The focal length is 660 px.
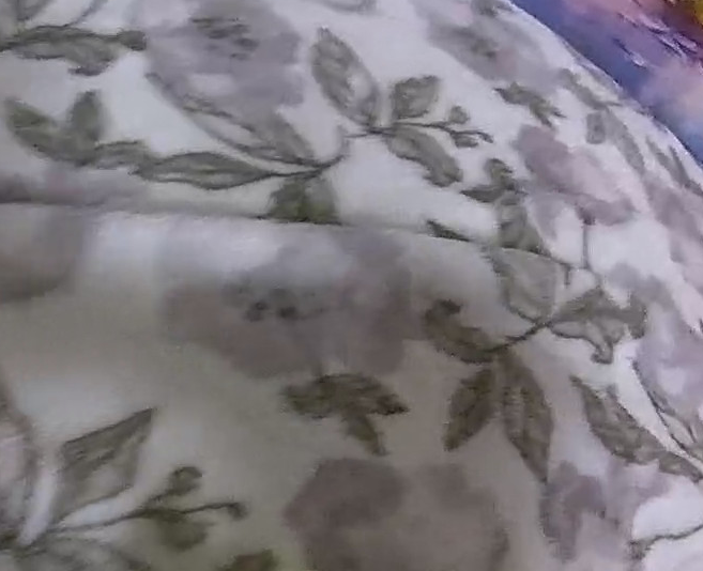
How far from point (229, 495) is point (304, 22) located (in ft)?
0.62

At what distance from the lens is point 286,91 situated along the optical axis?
0.23m

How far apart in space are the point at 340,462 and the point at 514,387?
6.9 centimetres

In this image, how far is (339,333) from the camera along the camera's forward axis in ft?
0.63

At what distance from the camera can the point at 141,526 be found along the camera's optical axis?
143 mm

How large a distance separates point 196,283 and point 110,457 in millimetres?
53

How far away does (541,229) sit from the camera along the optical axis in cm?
25.2

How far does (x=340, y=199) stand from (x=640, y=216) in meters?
0.16

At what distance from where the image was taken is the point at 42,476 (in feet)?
0.45

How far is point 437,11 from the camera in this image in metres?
0.30

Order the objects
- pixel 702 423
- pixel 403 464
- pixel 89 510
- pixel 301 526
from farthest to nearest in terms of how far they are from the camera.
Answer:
1. pixel 702 423
2. pixel 403 464
3. pixel 301 526
4. pixel 89 510

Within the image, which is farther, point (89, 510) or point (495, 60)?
point (495, 60)

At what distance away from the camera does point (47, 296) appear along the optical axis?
0.16 m

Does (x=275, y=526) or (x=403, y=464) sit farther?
(x=403, y=464)

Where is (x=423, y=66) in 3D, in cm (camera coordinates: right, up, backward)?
(3.4, 9.3, -27.1)

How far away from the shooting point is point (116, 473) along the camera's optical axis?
0.480 ft

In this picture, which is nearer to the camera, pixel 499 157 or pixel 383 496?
pixel 383 496

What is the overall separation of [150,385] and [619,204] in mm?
228

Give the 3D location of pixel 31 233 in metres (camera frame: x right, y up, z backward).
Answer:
(-0.081, 0.016, -0.155)

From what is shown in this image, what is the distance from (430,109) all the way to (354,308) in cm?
10.4

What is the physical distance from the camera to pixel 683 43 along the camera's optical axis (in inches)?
12.60

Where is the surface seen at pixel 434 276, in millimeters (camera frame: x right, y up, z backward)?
(27, 3, -209)

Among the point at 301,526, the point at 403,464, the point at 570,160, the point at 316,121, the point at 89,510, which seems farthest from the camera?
the point at 570,160
